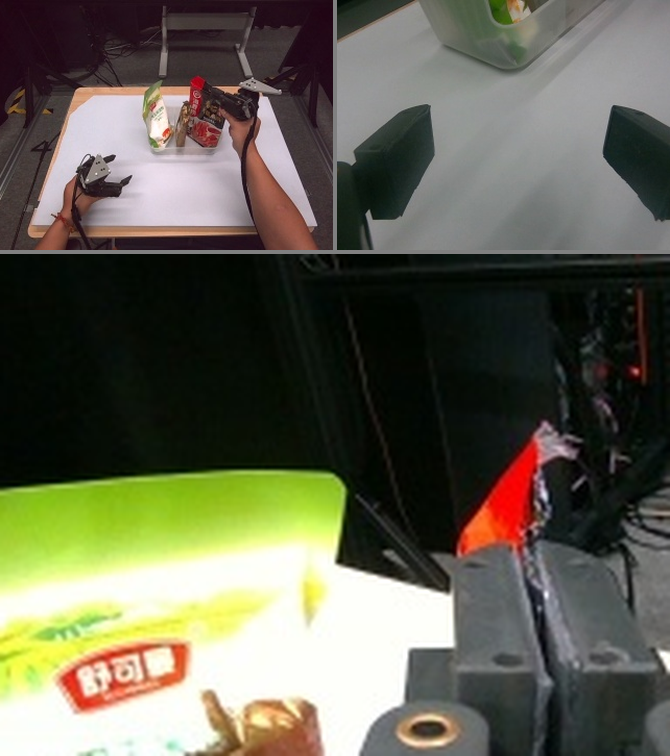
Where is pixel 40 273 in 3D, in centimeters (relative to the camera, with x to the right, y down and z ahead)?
(-42.2, -33.8, 121.7)

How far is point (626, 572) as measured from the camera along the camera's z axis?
1.592m

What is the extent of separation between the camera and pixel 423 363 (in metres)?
1.632

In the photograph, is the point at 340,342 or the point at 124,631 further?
the point at 340,342

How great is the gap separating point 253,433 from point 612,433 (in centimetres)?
85.5

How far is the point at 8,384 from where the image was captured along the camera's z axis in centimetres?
120.6

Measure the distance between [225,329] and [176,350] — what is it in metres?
0.108

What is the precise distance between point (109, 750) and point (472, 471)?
4.960 ft

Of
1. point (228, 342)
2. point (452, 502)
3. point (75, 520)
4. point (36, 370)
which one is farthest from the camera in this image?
point (452, 502)

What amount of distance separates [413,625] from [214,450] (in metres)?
1.021

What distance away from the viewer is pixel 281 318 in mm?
1419

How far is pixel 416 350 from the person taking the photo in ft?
5.298

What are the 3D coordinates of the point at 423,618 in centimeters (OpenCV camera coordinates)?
(6.1, 7.7, 50.6)

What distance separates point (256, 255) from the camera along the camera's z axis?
1.392m

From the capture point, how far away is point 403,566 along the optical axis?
153.7 centimetres

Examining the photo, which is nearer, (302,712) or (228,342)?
(302,712)

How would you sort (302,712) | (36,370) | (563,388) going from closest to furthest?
(302,712)
(36,370)
(563,388)

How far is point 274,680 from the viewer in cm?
26.9

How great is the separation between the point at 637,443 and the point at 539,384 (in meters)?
0.523

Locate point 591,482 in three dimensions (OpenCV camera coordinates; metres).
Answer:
(0.592, -0.054, 1.690)

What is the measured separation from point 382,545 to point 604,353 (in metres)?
0.745

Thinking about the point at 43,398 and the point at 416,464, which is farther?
the point at 416,464

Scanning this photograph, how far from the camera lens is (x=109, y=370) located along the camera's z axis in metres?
1.312
